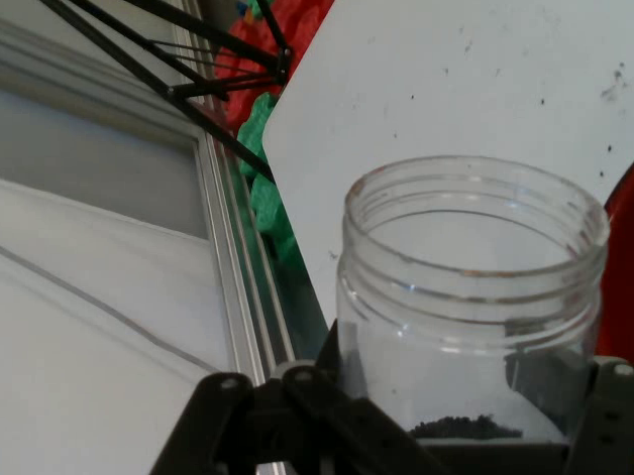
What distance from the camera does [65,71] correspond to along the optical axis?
3.152ft

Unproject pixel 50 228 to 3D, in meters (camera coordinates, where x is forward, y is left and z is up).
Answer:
(0.761, 0.328, 0.011)

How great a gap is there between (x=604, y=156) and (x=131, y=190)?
712 millimetres

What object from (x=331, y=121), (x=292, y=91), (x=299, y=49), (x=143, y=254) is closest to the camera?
(x=331, y=121)

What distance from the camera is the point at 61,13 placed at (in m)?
0.70

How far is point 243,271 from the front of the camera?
76.3 cm

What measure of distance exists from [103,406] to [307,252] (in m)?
0.25

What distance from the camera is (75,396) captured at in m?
0.60

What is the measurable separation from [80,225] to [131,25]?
69.6 cm

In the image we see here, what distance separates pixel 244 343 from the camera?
2.277 ft

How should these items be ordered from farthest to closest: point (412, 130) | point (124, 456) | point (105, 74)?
1. point (105, 74)
2. point (124, 456)
3. point (412, 130)

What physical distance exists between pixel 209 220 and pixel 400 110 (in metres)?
0.44

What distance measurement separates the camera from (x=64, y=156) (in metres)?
0.88

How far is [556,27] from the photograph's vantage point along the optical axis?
0.41 metres

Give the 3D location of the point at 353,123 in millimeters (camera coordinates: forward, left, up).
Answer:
(600, -36, 112)

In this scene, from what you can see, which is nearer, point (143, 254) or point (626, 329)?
point (626, 329)

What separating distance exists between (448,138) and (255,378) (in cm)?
32.9

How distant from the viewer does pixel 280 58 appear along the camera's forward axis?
88.5 cm

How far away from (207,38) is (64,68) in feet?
0.88

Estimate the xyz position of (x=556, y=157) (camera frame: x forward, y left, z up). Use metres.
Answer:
(0.378, -0.148, 0.049)

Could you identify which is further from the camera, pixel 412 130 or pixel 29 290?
pixel 29 290

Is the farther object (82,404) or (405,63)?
(82,404)

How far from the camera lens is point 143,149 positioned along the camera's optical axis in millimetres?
1011
